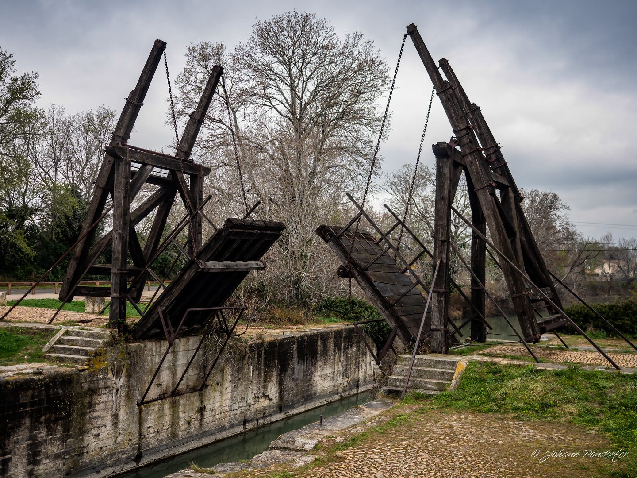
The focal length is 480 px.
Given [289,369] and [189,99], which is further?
[189,99]

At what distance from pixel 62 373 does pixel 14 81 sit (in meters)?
21.0

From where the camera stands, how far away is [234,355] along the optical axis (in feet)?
37.4

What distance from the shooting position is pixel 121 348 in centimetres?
891

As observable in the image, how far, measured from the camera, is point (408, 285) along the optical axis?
34.5 ft

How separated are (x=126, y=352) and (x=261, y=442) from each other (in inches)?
165

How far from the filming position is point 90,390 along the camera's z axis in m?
8.23

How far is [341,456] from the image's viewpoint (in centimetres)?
455

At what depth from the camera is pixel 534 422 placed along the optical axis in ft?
18.1

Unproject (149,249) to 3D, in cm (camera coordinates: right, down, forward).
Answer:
(-379, 24, 1075)

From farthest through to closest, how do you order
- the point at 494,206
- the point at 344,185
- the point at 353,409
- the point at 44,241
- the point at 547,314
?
the point at 44,241 → the point at 344,185 → the point at 547,314 → the point at 494,206 → the point at 353,409

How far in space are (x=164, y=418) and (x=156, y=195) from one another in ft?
15.3

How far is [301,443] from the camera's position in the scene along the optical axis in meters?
5.14

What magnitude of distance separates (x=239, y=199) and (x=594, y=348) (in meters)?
12.7

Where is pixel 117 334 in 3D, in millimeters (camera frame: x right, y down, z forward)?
(-3783, 1798, 9062)

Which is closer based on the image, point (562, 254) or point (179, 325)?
point (179, 325)

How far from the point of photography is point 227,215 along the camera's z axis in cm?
1795

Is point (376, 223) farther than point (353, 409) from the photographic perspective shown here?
Yes

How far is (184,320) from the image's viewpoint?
998 centimetres

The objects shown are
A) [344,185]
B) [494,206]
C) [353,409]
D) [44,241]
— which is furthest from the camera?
[44,241]

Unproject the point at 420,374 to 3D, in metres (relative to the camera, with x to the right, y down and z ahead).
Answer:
(1.59, 2.11, 7.48)

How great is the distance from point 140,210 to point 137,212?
7cm

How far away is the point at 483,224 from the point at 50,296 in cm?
1720
